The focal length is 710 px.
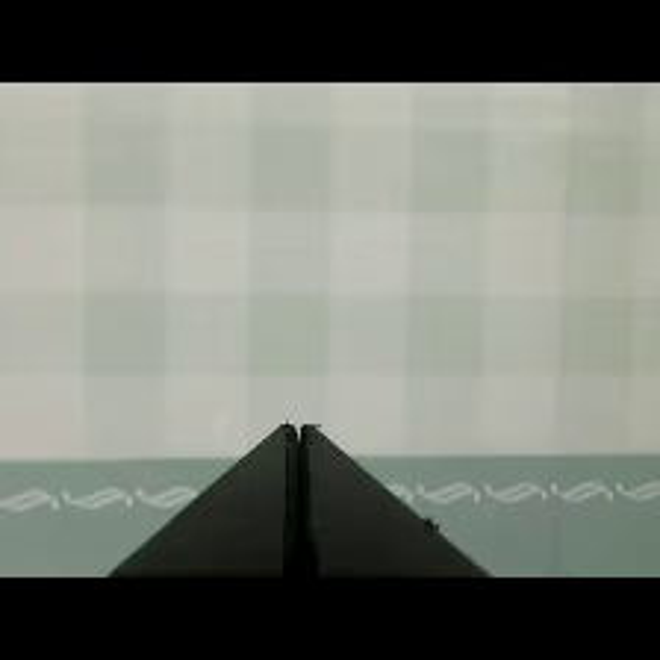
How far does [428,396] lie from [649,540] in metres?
0.140

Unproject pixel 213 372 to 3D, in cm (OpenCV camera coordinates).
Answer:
(-4.6, 1.5, 34.9)

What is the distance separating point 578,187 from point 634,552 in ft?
0.627

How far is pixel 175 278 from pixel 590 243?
0.686 ft

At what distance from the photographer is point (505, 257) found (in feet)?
1.168

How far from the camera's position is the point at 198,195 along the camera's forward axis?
343 mm

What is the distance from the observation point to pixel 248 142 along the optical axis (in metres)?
0.343

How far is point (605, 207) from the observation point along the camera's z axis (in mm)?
358

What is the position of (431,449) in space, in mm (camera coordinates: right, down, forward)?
(63, 55, 359)

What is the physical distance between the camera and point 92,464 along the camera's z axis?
346mm

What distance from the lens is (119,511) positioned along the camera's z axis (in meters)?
0.348

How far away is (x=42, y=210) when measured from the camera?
1.109ft

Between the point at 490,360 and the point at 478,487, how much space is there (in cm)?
6.5

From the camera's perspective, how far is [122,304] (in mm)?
343

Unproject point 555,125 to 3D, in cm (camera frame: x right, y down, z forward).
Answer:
(12.4, -10.8, 35.3)

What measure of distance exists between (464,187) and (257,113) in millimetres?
108

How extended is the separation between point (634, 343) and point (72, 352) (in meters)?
0.283

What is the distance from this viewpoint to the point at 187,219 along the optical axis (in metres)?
0.343
